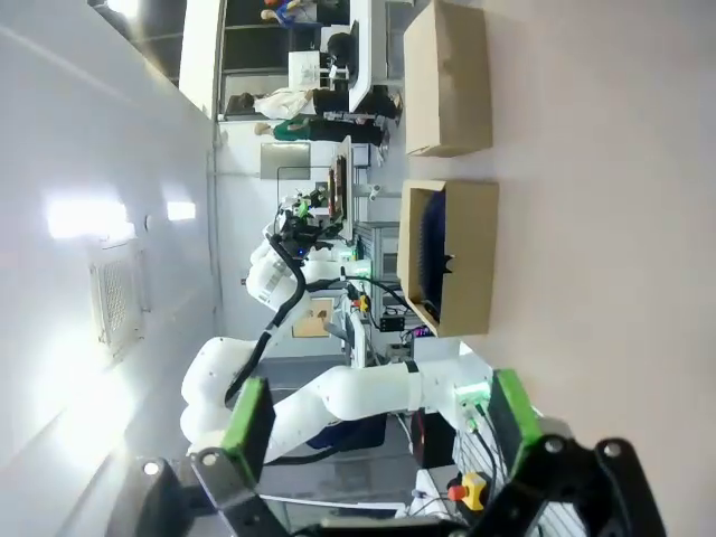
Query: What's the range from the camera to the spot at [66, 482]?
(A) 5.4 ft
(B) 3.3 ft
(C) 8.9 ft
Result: (A) 5.4 ft
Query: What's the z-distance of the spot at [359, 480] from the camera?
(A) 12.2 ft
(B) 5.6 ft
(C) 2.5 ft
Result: (A) 12.2 ft
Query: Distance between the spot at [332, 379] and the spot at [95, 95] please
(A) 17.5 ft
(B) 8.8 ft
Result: (B) 8.8 ft
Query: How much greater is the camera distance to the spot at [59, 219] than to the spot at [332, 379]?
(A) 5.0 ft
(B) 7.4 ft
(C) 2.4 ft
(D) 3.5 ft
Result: (D) 3.5 ft
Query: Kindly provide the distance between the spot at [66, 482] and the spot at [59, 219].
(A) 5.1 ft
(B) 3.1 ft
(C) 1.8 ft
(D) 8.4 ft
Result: (A) 5.1 ft
